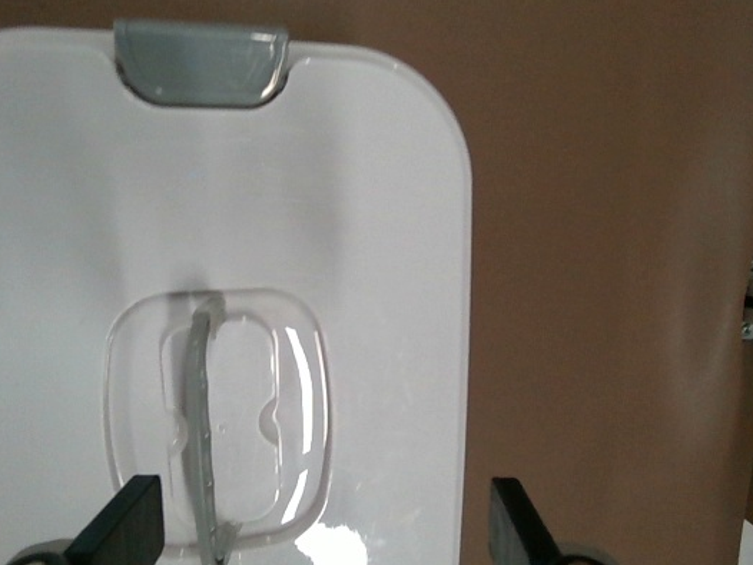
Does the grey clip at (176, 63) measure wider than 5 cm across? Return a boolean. False
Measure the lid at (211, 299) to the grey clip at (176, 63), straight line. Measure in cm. Around 9.4 cm
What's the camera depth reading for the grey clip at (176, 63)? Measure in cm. Around 20.9 cm
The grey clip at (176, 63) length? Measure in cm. Around 6.2 cm
